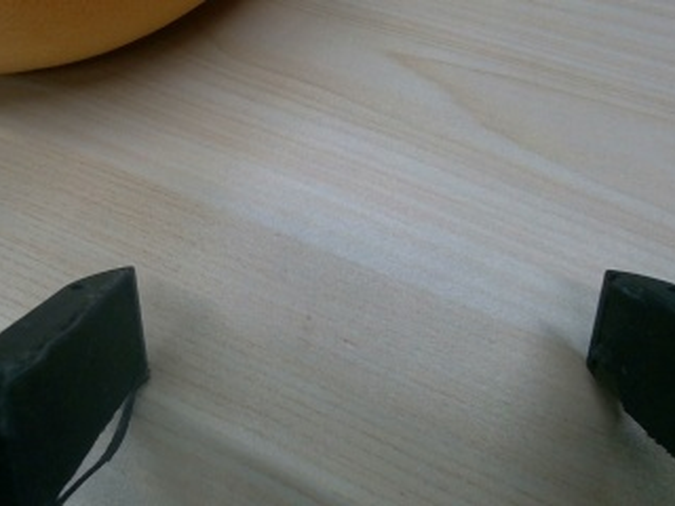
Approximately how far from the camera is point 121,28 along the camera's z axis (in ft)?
0.39

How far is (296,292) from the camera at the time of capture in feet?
0.35

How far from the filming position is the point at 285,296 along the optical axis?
10.6cm

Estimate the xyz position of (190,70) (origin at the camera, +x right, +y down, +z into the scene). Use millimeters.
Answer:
(-45, -56, 138)

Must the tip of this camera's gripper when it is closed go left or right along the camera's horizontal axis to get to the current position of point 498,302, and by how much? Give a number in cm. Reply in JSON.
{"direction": "right", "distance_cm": 3.2}

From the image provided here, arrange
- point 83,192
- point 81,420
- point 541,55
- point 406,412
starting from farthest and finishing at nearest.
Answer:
1. point 541,55
2. point 83,192
3. point 406,412
4. point 81,420

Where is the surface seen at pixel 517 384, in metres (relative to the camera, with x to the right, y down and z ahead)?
(0.039, 0.028, 0.099)

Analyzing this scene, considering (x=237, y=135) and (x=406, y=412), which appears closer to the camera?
(x=406, y=412)

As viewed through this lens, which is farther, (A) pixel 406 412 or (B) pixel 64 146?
(B) pixel 64 146

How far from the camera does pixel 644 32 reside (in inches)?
5.93

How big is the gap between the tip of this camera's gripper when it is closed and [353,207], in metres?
0.02

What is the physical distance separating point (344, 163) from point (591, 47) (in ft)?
0.30

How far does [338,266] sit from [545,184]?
0.198 feet

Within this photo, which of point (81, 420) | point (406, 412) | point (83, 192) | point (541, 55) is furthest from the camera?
point (541, 55)

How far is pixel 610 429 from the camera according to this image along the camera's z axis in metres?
0.10

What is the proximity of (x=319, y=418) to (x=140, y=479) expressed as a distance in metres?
0.04

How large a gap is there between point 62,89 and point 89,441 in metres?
0.11

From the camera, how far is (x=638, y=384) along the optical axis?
79mm

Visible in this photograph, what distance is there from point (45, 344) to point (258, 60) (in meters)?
0.11

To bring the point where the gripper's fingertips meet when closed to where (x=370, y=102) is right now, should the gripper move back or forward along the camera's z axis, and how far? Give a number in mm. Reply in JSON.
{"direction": "forward", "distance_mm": 21}

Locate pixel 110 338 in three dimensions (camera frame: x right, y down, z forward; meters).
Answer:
(-0.037, 0.014, 0.073)

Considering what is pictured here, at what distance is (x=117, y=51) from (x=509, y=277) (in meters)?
0.13

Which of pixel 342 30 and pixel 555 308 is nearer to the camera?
pixel 555 308

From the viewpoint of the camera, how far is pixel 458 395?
0.10m

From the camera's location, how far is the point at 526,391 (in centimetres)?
9.8

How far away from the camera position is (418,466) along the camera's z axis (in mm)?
91

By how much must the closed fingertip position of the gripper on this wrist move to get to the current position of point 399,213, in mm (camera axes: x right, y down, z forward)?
(10, -18, 5)
